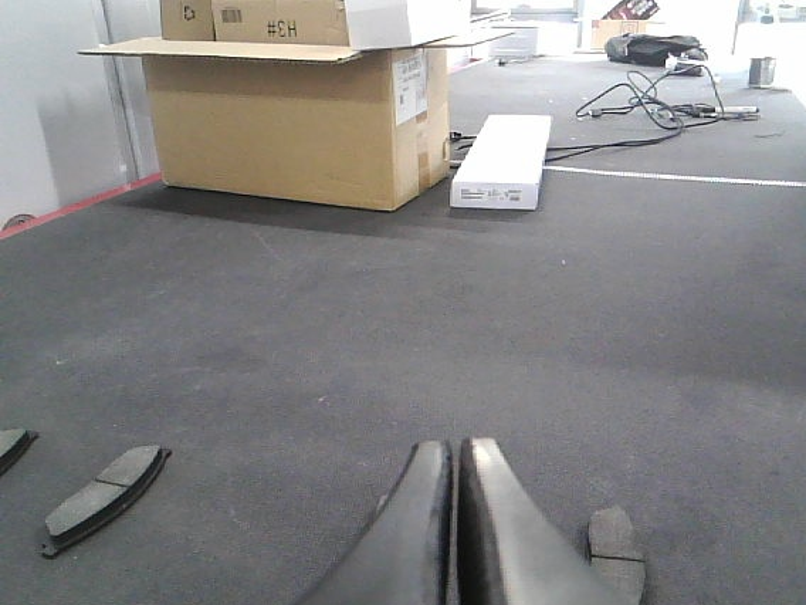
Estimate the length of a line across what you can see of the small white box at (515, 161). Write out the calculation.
Physical span ≈ 13.8 cm
Edges: (465, 159), (543, 163)
Span in pixels = √((543 − 465)² + (163 − 159)²) = 78 px
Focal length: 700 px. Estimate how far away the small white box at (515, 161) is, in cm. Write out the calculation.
Distance = focal length × physical span / span in pixels = 700 × 13.8 / 78 = 123.8 cm
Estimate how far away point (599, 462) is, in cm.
54.4
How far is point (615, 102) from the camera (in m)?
2.04
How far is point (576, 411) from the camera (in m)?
0.61
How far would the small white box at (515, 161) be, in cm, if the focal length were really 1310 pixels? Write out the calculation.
Distance = focal length × physical span / span in pixels = 1310 × 13.8 / 78 = 231.8 cm
